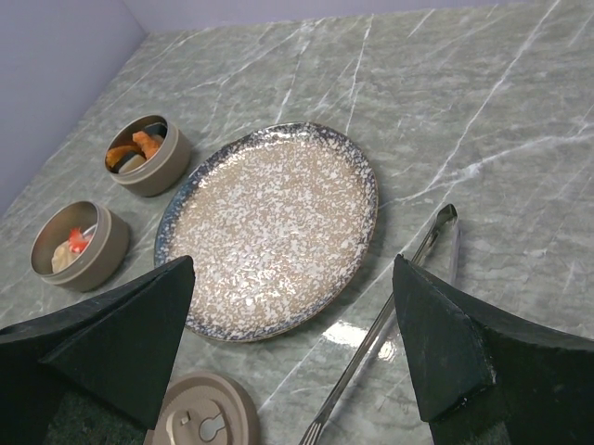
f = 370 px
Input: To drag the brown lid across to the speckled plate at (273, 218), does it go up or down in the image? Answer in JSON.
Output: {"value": "up"}
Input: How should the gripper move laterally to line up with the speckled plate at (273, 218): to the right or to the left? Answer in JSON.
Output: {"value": "left"}
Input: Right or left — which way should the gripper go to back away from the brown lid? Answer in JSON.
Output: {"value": "right"}
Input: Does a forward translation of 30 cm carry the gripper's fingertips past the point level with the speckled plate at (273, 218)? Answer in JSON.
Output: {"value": true}
